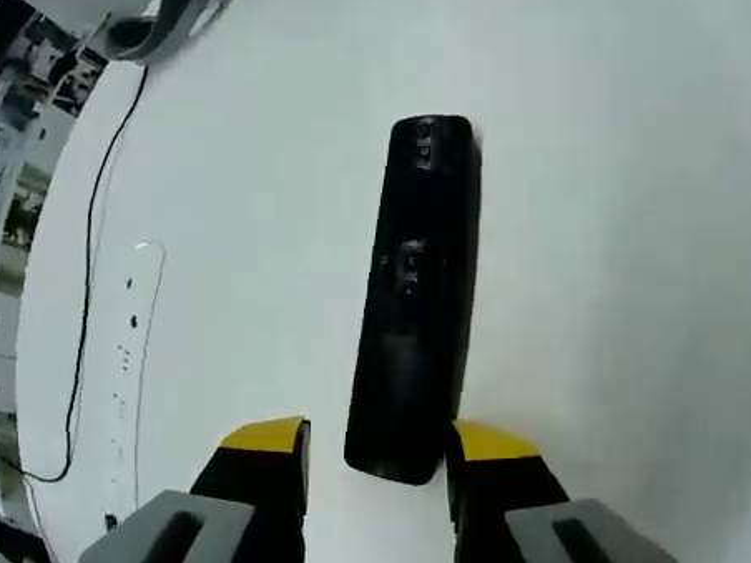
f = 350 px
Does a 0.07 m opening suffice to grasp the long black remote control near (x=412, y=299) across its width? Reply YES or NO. YES
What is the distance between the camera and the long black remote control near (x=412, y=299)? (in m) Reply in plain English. Roughly 0.130 m from the viewpoint.
